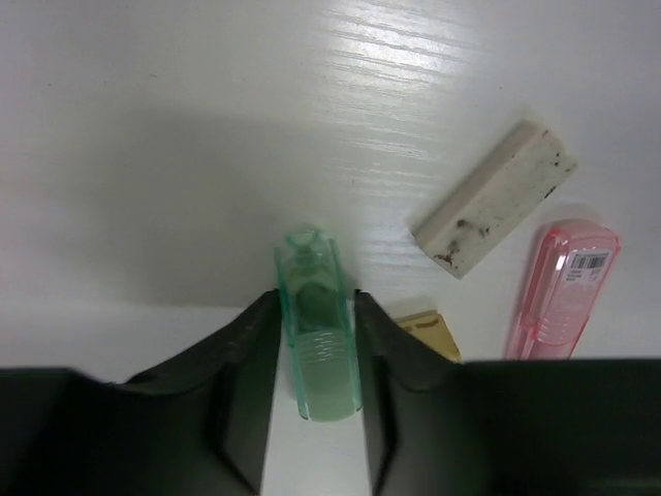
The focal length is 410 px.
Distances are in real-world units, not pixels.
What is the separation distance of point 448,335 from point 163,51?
13.6 centimetres

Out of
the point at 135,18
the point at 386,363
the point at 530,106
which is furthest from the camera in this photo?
the point at 530,106

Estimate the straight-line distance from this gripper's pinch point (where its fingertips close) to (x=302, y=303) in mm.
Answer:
11

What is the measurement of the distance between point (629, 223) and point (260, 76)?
0.14m

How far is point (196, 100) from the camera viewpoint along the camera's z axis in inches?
4.52

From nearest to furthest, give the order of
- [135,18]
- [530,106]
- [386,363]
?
1. [386,363]
2. [135,18]
3. [530,106]

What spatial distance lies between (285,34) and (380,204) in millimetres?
58

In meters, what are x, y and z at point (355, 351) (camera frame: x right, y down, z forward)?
(0.008, 0.039, 0.152)

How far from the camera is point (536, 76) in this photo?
0.12 m

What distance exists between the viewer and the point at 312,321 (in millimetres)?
142

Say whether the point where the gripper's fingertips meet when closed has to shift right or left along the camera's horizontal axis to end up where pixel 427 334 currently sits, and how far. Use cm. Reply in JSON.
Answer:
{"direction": "right", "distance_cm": 4.2}

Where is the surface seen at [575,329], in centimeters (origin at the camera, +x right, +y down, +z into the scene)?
(9.8, 3.3, 16.3)

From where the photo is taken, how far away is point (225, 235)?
0.13 m

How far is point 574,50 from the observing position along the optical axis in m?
0.12

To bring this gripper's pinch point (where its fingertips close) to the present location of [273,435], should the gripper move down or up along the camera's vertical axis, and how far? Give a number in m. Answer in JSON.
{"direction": "down", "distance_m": 0.066}

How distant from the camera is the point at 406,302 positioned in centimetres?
15.6

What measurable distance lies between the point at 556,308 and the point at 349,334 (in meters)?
0.08

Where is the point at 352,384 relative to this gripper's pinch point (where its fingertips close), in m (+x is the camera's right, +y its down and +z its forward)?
(0.014, 0.034, 0.007)

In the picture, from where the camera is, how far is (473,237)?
13.6 cm

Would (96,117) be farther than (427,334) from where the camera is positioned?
No

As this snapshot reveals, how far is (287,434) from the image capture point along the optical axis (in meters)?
0.18

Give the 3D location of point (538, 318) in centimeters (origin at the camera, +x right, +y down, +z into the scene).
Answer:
(8.1, 2.8, 15.9)

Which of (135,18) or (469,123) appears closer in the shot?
(135,18)

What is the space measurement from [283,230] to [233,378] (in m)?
0.06

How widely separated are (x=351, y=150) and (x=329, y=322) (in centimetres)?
6.0

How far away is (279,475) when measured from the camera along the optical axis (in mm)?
194
